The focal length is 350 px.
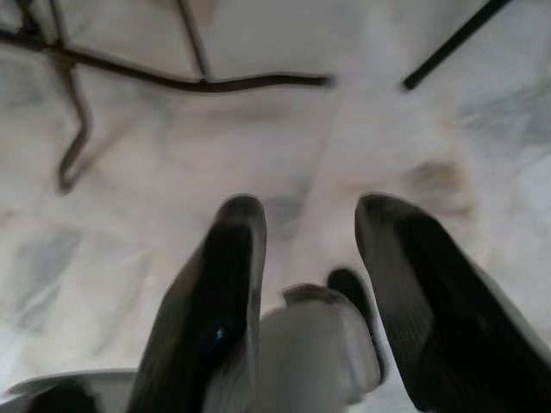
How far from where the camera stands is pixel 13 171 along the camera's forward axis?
85.7cm

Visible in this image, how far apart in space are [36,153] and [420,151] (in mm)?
878

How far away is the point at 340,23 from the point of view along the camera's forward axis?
0.779 metres

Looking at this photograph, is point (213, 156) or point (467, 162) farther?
point (213, 156)

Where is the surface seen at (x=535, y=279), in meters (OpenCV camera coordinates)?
(0.429, 0.121, 0.572)

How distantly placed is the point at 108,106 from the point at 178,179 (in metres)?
0.263

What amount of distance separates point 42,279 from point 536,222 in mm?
1005

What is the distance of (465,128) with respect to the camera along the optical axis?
2.047 ft

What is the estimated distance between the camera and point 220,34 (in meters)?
0.821

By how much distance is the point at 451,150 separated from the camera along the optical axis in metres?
0.624

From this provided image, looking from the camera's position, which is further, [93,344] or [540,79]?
[93,344]

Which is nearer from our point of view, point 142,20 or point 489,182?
point 489,182

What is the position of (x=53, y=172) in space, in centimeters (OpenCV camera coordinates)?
(-53.3, -8.3, 83.3)

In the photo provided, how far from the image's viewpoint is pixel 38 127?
85.6cm

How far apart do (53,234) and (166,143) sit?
1.122 feet

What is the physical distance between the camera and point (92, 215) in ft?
2.610

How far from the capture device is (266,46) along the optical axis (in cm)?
81.1
